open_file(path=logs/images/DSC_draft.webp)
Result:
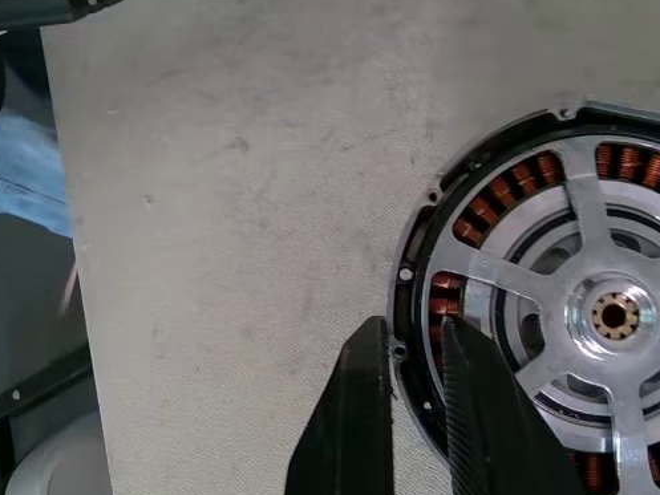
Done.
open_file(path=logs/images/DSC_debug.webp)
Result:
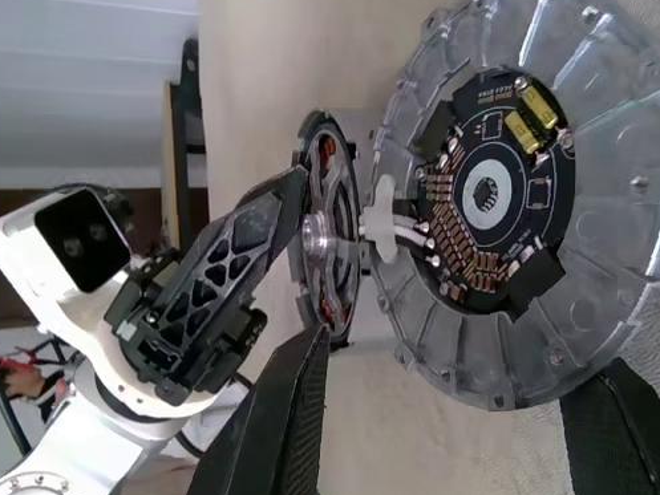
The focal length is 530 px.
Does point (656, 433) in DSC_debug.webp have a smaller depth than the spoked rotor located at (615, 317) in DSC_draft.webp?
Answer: Yes
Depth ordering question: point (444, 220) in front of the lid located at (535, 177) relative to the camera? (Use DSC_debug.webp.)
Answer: No
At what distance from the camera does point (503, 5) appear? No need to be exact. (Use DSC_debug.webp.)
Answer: 10 cm
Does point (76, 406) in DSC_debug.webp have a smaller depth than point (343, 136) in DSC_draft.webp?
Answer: No
